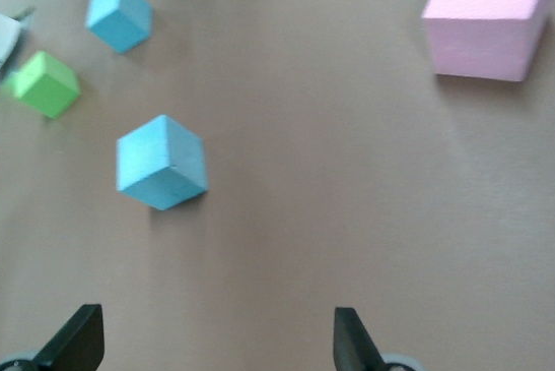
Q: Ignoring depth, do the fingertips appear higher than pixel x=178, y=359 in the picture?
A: Yes.
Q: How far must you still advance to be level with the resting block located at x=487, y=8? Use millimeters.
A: Approx. 94 mm.
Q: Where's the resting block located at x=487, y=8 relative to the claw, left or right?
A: Right.
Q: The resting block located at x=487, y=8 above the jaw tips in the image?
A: Yes.
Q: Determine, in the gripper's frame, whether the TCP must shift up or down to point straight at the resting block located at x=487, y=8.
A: Up.
